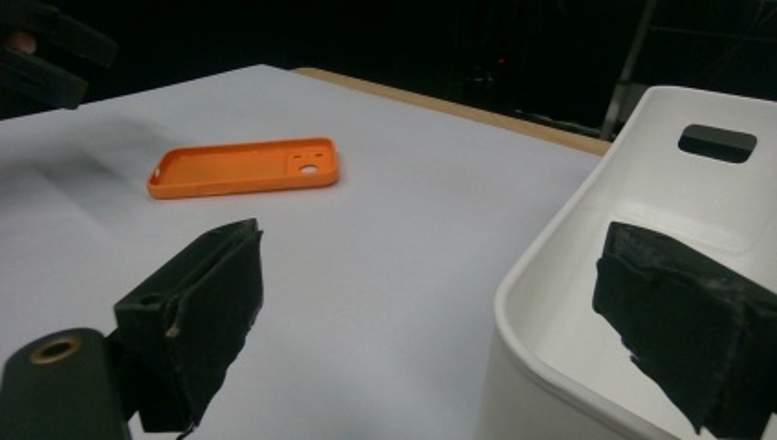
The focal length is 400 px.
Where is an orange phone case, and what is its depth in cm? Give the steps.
Pixel: (233, 169)
Endpoints: (152, 174), (336, 161)
Apparent size = sqrt((336 - 152)^2 + (174 - 161)^2) = 184 px
Real size: about 15.5 cm
Depth = focal length * real size / apparent size = 400 * 15.5 / 184 = 33.7 cm
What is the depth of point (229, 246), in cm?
7.9
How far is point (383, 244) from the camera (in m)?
0.273
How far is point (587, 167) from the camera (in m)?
0.375
